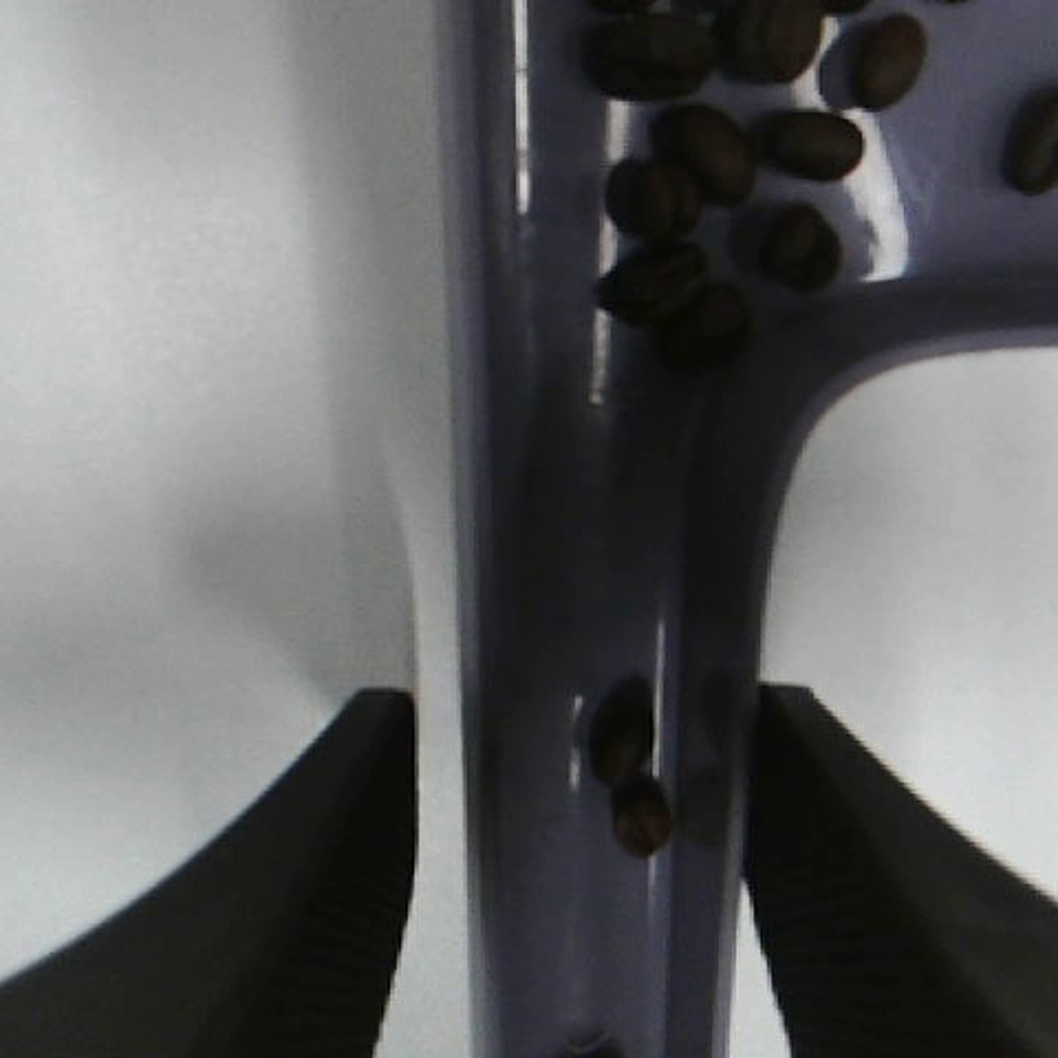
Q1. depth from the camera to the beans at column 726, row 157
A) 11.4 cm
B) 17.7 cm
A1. A

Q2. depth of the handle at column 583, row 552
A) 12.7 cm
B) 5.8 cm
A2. A

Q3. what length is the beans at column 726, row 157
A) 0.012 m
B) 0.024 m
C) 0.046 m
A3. A

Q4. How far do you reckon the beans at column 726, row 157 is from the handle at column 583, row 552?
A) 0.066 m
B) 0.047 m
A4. B

